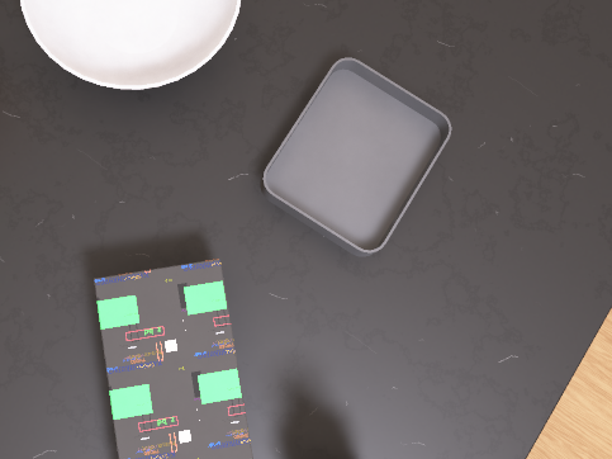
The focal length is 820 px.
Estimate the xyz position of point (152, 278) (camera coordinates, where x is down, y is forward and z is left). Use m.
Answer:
(0.039, 0.644, 0.122)

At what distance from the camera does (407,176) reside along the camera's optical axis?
2.486 ft

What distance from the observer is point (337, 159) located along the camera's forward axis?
0.75 m

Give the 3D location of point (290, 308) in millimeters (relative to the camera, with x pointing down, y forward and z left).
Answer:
(70, 725, 14)

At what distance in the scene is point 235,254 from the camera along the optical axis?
2.381 ft

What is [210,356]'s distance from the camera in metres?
0.64

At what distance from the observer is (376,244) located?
74.3 centimetres

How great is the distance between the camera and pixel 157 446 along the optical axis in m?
0.62

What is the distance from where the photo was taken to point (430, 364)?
2.412 feet

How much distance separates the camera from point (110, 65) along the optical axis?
0.72 m

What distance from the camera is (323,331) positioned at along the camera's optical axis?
0.73m
